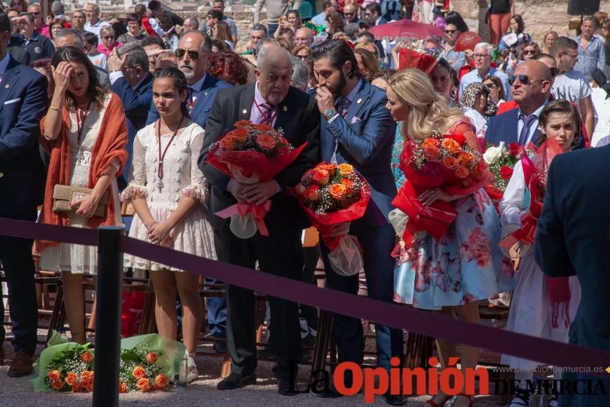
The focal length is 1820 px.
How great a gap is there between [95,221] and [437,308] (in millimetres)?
3025

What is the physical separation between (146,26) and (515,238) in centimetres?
2223

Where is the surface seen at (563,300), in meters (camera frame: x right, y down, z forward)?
(1.45, 0.54, 10.19)

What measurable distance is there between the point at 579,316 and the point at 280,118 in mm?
5099

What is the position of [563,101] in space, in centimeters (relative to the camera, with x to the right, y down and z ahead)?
(158, -62, 1113)

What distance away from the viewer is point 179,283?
40.7ft

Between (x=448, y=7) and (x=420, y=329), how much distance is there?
33506 millimetres

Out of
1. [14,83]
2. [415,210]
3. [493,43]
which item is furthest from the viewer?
[493,43]

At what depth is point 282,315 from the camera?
38.4 feet

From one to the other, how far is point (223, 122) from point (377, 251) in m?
1.29

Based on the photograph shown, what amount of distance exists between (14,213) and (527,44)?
51.5ft

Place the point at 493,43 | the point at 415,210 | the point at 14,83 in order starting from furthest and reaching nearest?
the point at 493,43
the point at 14,83
the point at 415,210

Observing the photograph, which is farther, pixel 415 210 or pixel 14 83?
pixel 14 83

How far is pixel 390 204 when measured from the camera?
38.4 ft

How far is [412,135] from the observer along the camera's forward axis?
1102cm

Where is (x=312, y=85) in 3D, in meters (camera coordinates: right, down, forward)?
(0.06, -0.95, 14.71)

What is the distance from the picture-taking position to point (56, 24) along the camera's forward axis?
89.7 ft

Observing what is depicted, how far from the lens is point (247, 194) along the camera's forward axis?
11051 millimetres

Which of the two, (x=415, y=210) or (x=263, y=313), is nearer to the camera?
(x=415, y=210)

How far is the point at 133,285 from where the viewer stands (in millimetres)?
13863

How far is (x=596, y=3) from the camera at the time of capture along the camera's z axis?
37.0 m

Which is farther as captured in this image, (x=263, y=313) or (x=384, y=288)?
(x=263, y=313)

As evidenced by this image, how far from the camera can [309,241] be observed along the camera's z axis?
1361cm
